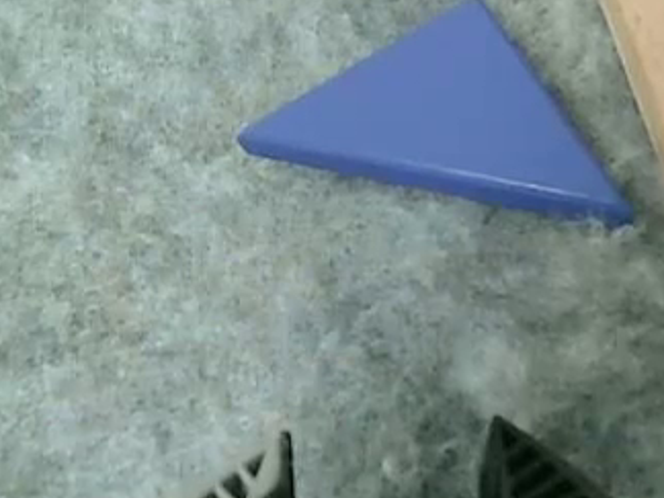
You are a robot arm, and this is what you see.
Depth reading at the dark blue triangle near (439, 121) (cm)? Number only. 16.3
I'd like the distance from the camera to pixel (419, 222). Use cm. Number only. 16.4
Judging from the image, how far is the dark blue triangle near (439, 121) from pixel (460, 136) (cm)? Number only. 0.5
Estimate depth: pixel (277, 66). Use cm. Number only. 18.0
At what distance from the camera does pixel (470, 97) appear (cm)? Number only. 16.3
camera to pixel (318, 87) distance pls
Use cm. Number only. 17.0
